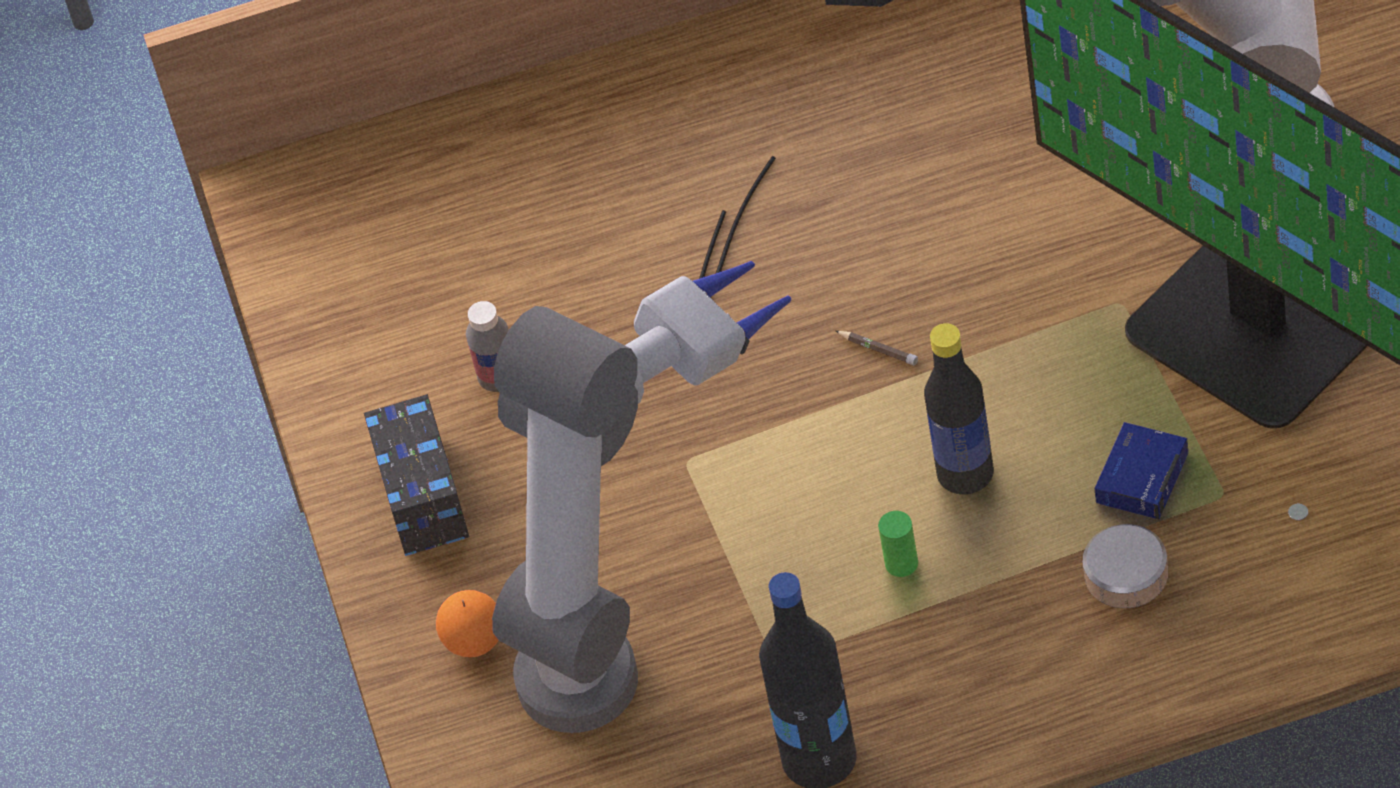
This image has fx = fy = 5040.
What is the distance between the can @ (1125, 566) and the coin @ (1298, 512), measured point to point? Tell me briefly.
I get 0.20 metres.

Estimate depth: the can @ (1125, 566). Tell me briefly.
The can @ (1125, 566) sits about 5.09 metres away.

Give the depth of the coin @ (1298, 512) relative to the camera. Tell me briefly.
Roughly 5.14 metres.

